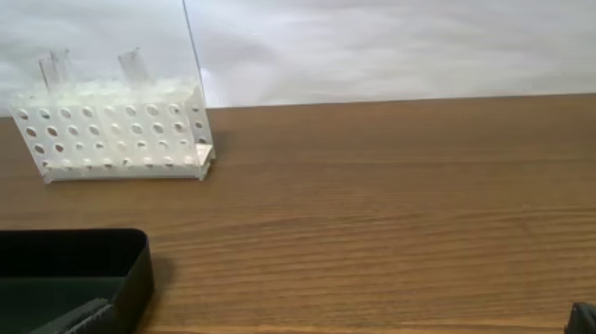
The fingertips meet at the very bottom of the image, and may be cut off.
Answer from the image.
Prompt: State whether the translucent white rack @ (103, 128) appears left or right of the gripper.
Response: left

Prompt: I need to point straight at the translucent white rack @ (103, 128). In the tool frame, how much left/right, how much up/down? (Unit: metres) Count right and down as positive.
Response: -0.245, 0.088

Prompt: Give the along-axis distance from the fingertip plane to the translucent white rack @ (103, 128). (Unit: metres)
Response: 0.352

